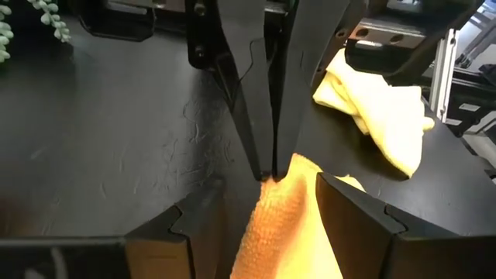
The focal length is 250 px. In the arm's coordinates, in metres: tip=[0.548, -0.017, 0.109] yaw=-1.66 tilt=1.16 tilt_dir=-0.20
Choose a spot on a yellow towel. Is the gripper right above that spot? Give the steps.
Yellow towel: at (384, 107)
Spot straight below the gripper: (273, 185)
Error right in the image ≈ 0.169 m
Error up in the image ≈ 0.183 m
Image right, in the arm's axes = (cos(yaw), sin(yaw)) = (cos(-1.66), sin(-1.66)) = (-0.089, -0.996)
Image up, in the arm's axes = (-sin(yaw), cos(yaw)) = (0.996, -0.089)
Move = error right × image right + error up × image up = 0.169 × (-0.089, -0.996) + 0.183 × (0.996, -0.089) = (0.167, -0.185) m
Goal = tip + move = (0.548, -0.017) + (0.167, -0.185) = (0.715, -0.202) m
Length of the move = √(0.167² + (-0.185)²) = 0.249 m
Lined up (within 0.02 m)? 0.249 ≥ 0.02, so no
